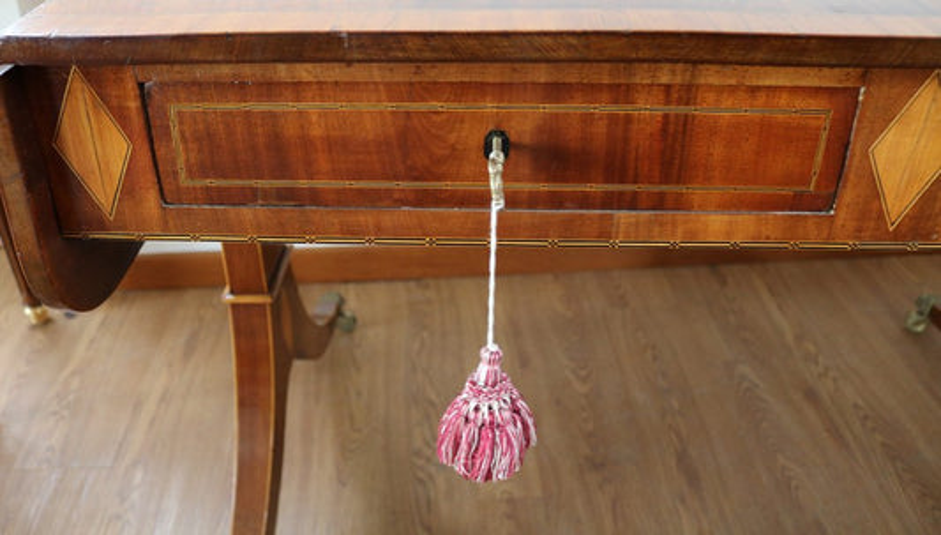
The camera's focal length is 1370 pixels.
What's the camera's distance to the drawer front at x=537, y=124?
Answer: The camera is 75.9 centimeters from the drawer front at x=537, y=124.
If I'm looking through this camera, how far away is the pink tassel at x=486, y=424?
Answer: Approximately 82.6 centimeters.
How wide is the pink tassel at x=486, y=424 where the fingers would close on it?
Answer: 5.7 centimeters wide.
